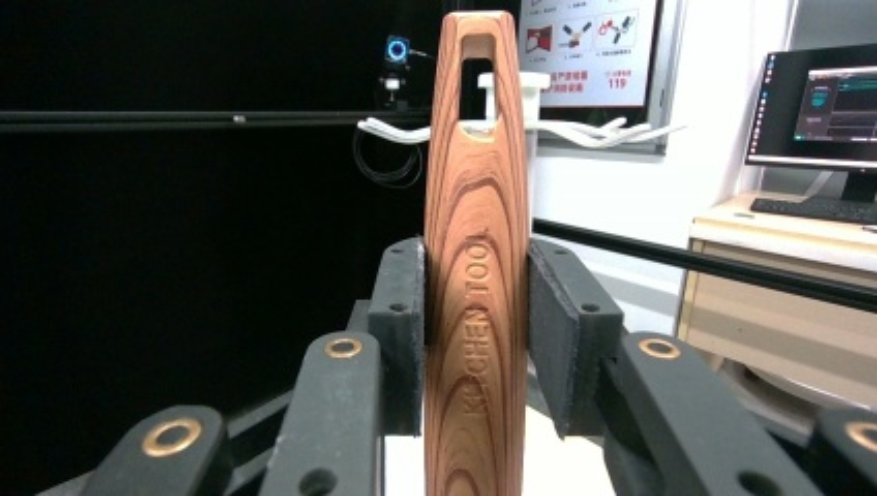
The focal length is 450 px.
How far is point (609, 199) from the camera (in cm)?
150.8
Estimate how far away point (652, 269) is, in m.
1.452
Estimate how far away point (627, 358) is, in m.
0.068
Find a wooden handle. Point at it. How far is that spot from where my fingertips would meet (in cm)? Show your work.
Where the fingertips would meet: at (473, 273), depth ≈ 11.2 cm
Wooden handle: at (476, 228), depth ≈ 9.6 cm
Ahead = object depth − fingertip depth = 9.6 − 11.2 = -1.6 cm
Right of the fingertips ≈ -0.1 cm
Down from the fingertips ≈ -1.1 cm
Total distance = √(ahead² + right² + down²) = √((-1.6)² + (-0.1)² + (-1.1)²) = 1.9 cm
